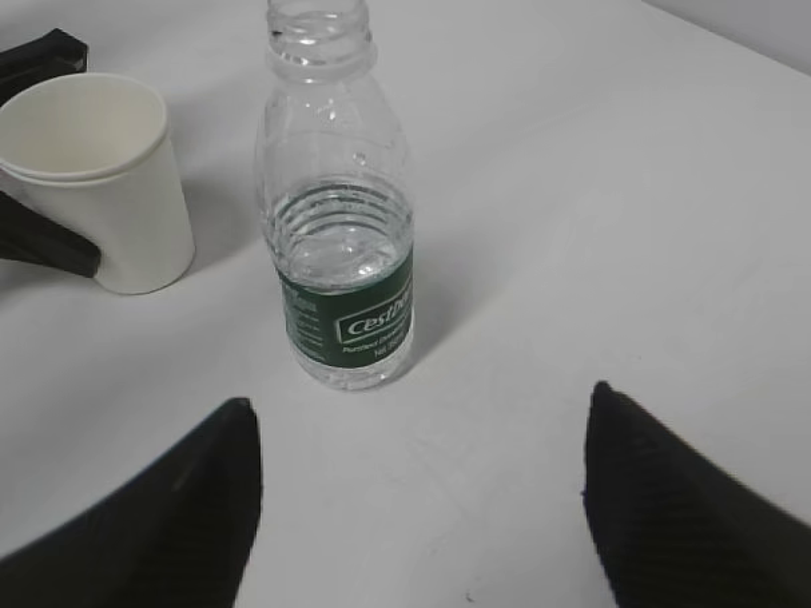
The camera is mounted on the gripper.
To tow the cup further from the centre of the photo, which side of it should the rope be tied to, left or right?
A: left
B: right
A
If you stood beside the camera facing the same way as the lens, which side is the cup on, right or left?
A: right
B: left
B
